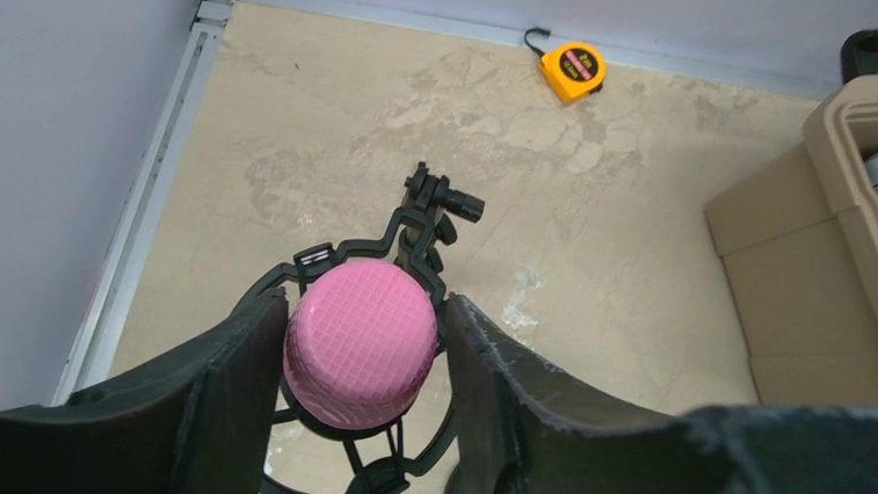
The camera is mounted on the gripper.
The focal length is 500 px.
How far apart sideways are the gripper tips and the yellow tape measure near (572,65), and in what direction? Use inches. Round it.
8 in right
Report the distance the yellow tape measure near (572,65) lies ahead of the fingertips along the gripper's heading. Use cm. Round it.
~37 cm
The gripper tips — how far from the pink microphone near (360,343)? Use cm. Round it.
~3 cm
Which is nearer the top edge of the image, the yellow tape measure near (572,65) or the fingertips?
the yellow tape measure near (572,65)
